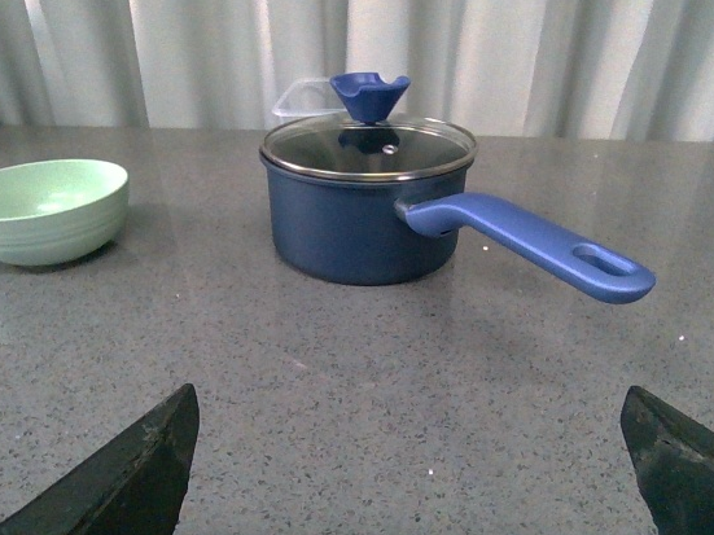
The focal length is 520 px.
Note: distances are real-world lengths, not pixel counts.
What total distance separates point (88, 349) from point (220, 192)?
0.27m

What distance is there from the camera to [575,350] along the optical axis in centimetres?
32.9

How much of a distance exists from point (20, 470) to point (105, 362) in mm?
82

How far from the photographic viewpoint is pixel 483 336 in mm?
341

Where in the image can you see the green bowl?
(36, 210)

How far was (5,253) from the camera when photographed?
1.247 ft

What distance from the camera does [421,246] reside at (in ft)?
1.26

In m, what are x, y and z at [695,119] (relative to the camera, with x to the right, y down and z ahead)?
(0.502, -0.219, 0.765)

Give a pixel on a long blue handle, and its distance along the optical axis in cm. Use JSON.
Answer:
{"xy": [528, 240], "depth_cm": 25.4}

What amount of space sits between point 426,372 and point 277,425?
0.10 metres

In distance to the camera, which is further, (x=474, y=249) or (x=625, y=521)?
(x=474, y=249)

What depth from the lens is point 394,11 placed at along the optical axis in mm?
701

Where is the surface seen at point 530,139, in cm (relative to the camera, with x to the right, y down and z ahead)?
(25.2, -18.6, 75.3)

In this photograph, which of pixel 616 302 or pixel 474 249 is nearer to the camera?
pixel 616 302

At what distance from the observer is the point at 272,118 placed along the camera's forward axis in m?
0.78

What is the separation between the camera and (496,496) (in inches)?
9.21

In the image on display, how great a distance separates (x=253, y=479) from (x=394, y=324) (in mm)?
147

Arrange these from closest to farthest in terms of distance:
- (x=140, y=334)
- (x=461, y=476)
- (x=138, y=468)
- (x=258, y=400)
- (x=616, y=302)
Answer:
1. (x=138, y=468)
2. (x=616, y=302)
3. (x=461, y=476)
4. (x=258, y=400)
5. (x=140, y=334)

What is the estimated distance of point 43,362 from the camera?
0.32 metres
